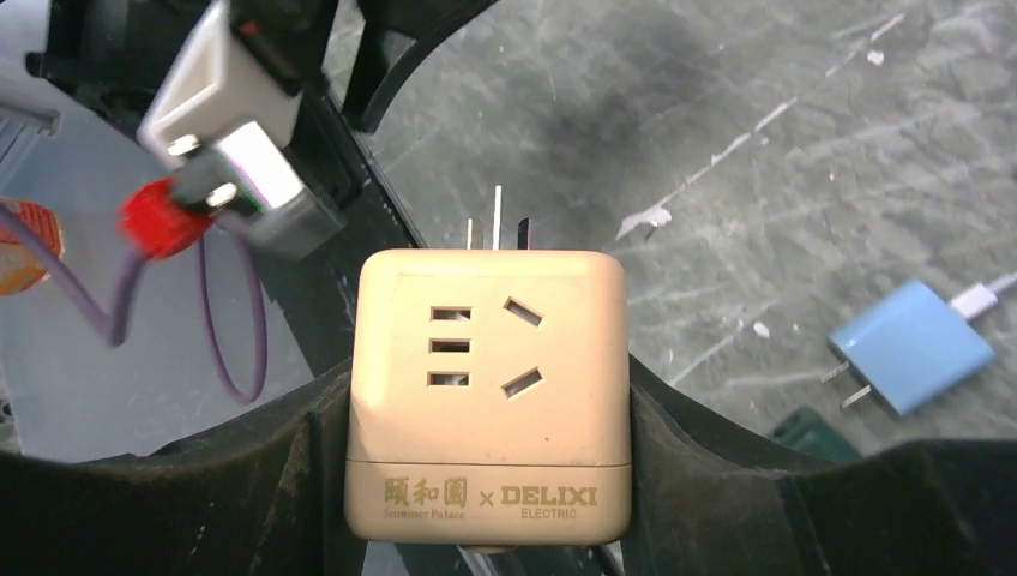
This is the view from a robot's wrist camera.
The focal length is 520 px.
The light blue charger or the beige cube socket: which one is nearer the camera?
beige cube socket

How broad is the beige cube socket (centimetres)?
5.3

